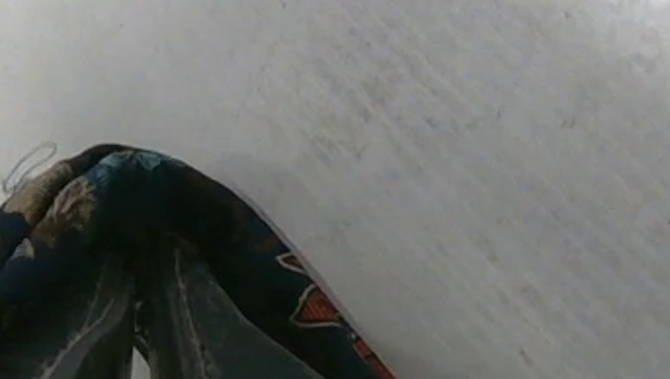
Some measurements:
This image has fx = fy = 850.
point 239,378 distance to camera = 0.087 meters.
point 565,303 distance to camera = 0.126 meters.
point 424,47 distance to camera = 0.135 meters.
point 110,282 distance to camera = 0.119 meters.
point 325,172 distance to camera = 0.143 meters.
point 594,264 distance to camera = 0.124 meters.
